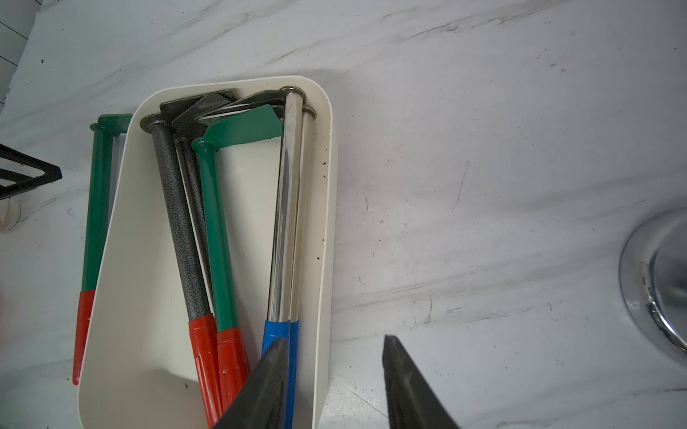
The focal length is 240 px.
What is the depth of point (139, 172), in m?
0.30
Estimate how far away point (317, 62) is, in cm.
35.8
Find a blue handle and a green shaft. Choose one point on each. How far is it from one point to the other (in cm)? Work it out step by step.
Blue handle: at (294, 324), depth ≈ 26.7 cm
Green shaft: at (220, 264), depth ≈ 28.2 cm
Difference in the image plane ≈ 10.7 cm
Depth difference = 28.2 − 26.7 = 1.5 cm
Total distance = √(difference in the image plane² + depth difference²) = √(10.7² + 1.5²) = 10.8 cm
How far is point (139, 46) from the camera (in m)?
0.42
